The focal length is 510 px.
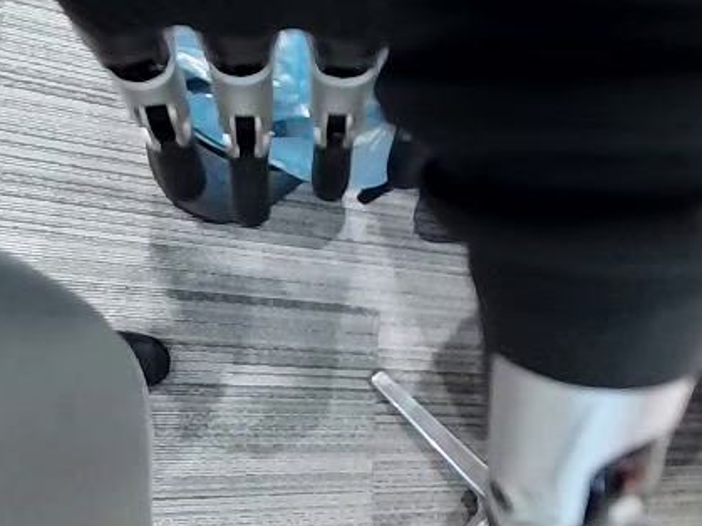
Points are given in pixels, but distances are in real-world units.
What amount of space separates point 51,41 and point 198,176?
52.6 centimetres

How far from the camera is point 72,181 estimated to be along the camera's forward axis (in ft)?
1.770

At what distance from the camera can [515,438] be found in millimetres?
83

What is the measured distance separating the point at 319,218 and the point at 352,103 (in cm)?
53.6

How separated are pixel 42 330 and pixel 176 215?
0.481m

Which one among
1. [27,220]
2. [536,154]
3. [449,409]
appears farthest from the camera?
[449,409]

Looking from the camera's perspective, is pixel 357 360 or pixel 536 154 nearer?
pixel 536 154

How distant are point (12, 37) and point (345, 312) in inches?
19.18

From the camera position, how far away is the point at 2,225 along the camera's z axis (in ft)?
1.647

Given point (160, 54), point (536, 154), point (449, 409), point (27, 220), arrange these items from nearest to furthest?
point (536, 154) < point (160, 54) < point (27, 220) < point (449, 409)

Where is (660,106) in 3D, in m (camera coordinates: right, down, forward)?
(0.027, -0.013, 0.049)

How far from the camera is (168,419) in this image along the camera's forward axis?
0.546 metres

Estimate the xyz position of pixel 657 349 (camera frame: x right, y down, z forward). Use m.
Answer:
(0.037, 0.011, 0.065)

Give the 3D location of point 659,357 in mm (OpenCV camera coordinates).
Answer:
(38, 12, 66)

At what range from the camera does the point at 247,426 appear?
58.2 centimetres

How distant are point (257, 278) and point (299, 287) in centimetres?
5.5

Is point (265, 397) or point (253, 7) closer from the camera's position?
point (253, 7)

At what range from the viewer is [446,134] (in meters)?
0.057

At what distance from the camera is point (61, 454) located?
4.85 inches

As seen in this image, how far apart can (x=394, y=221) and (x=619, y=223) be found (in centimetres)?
66.1

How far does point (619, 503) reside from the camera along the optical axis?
0.088m

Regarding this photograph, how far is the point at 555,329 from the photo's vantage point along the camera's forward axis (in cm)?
6.5

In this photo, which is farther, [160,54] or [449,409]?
[449,409]
